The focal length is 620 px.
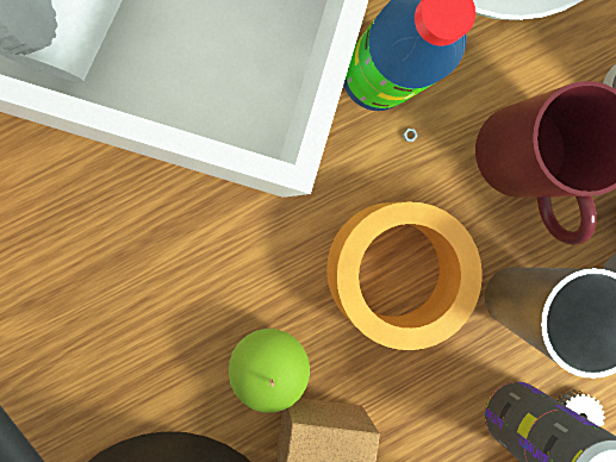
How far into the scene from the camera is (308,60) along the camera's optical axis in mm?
484

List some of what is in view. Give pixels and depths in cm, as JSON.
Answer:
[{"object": "mug", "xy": [571, 148], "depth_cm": 50.1}, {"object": "bolt", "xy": [5, 17], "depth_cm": 34.5}]

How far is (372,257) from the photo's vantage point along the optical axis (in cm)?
50.0

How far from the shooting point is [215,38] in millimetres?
474

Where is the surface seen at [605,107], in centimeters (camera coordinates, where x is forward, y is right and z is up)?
(43.8, 20.8, 8.6)

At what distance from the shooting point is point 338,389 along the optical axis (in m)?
0.501

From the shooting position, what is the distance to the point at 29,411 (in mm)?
472

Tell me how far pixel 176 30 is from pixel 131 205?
0.459 ft

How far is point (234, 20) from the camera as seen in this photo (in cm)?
47.5

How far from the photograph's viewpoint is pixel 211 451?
1.520ft

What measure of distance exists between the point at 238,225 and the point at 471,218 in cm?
18.8

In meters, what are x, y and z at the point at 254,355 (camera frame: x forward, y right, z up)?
(0.442, -0.038, -0.088)

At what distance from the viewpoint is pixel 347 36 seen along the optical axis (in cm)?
31.9
